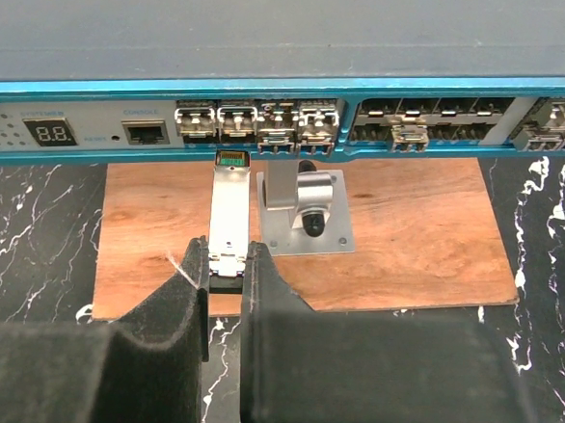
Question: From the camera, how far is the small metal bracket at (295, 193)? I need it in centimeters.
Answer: 39.4 centimeters

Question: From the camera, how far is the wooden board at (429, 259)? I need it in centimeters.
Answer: 44.8 centimeters

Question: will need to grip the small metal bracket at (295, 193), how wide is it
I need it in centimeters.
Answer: 9.8 centimeters

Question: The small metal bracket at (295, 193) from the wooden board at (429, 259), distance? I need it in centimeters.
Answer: 17.4 centimeters

